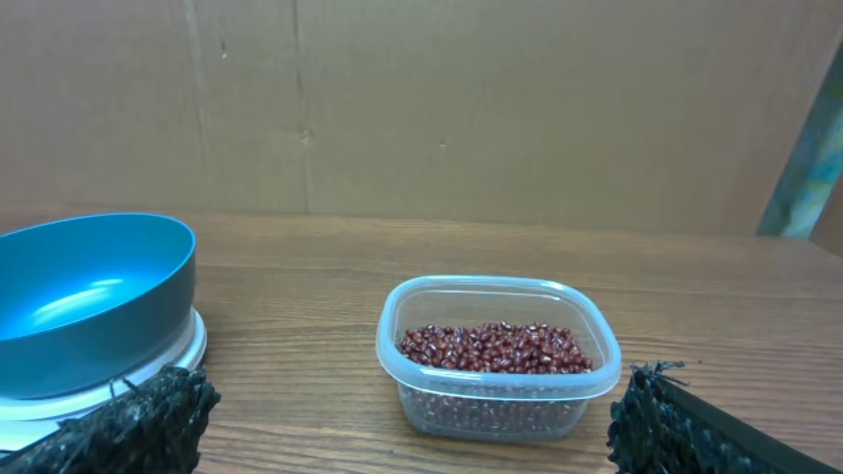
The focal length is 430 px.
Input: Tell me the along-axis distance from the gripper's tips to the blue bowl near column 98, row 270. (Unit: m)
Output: About 0.247 m.
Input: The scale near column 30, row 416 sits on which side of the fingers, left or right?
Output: Left.
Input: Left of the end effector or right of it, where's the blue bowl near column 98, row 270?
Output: Left.
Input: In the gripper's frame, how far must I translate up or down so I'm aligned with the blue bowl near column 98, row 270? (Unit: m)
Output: Down by 0.109 m.
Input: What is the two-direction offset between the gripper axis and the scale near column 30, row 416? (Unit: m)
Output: Left by 0.236 m; down by 0.137 m.
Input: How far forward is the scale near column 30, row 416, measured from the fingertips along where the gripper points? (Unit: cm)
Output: About 11.5 cm.
